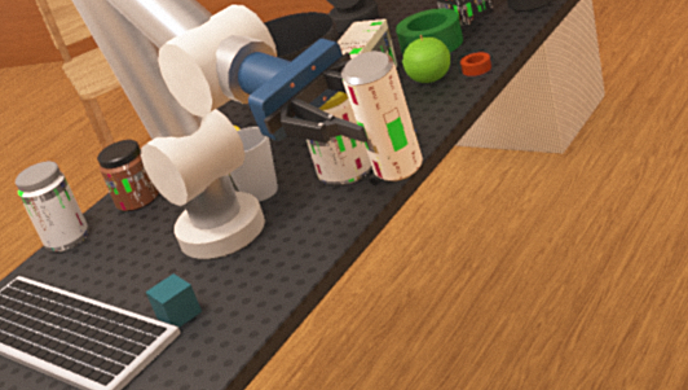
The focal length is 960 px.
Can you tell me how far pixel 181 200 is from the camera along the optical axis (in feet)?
4.356

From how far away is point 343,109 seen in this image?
1391 millimetres

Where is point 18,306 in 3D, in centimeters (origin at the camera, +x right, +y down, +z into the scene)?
(-46.7, 16.0, 136.2)

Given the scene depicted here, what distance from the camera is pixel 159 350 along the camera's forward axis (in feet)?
3.964

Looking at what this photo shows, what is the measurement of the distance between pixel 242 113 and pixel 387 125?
0.839m

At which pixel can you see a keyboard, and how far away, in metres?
(66,336), 1.266 metres

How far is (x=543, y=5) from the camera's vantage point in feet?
5.980

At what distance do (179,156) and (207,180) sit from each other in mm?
57

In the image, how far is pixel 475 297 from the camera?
2.500 meters

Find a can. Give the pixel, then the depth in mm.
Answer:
(382, 114), 960 mm

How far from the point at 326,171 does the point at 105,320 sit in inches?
15.49

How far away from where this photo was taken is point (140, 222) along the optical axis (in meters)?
1.518

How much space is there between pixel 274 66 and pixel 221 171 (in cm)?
29.4

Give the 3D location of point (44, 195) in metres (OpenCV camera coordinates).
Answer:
(-0.455, 0.000, 1.443)

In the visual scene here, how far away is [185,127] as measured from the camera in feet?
4.291

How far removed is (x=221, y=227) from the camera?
53.87 inches
